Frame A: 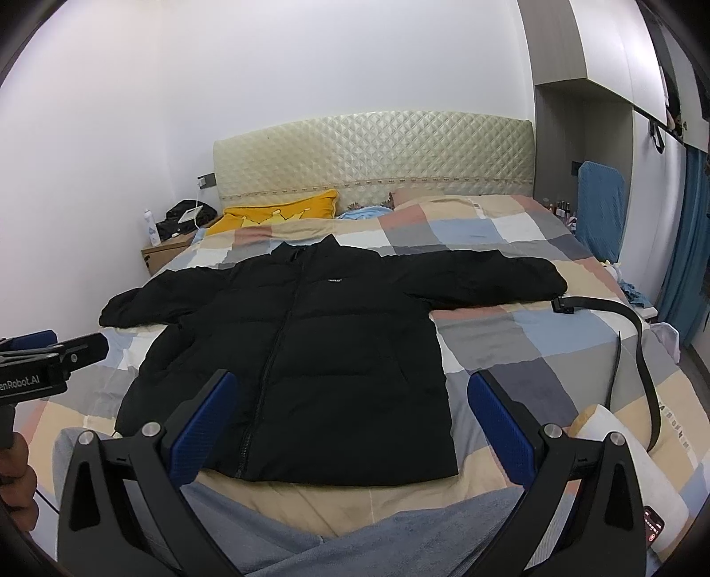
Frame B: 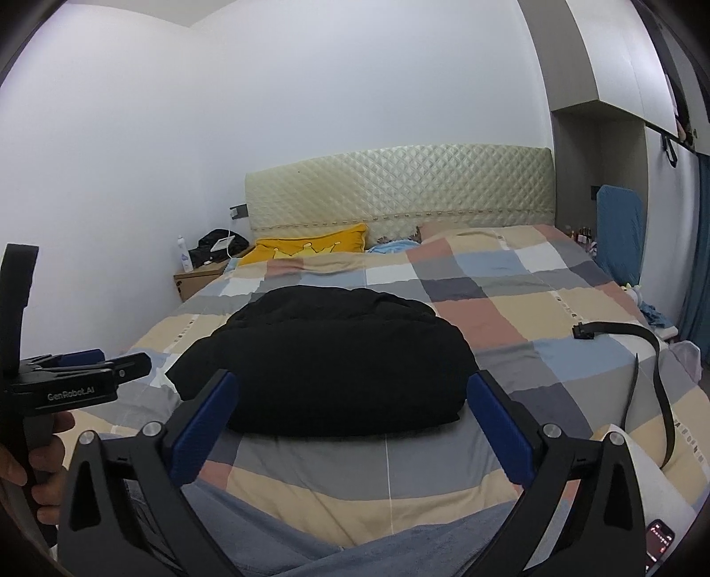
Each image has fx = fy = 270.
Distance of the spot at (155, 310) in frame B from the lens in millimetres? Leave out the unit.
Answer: 1262
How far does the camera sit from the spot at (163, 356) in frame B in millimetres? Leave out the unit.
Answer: 651
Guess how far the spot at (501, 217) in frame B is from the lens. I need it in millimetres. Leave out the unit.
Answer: 1201
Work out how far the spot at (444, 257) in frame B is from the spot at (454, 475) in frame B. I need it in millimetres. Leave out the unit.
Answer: 835
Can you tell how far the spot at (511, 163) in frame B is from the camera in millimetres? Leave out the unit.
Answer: 1086
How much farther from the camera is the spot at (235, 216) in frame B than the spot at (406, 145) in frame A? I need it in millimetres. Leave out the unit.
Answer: 489
